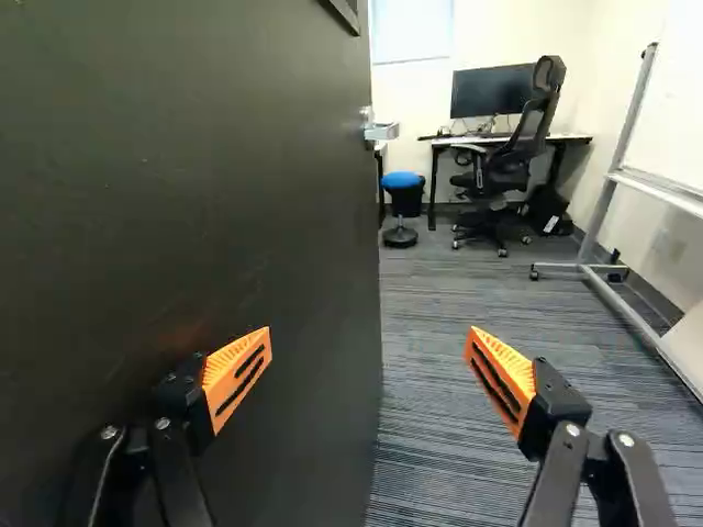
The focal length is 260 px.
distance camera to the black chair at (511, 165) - 1.8 metres
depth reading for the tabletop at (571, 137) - 2.0 metres
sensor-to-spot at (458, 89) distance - 2.2 metres
